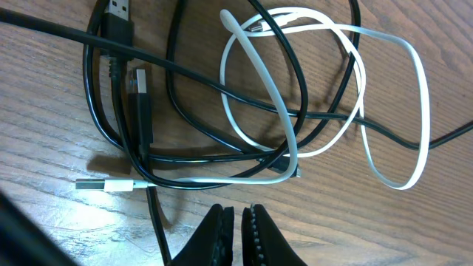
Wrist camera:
Is the white plug near (93, 184) positioned to the left or right of the gripper in this frame?
Left.
At what distance from the camera does the white plug near (93, 184) appear?
5 in.
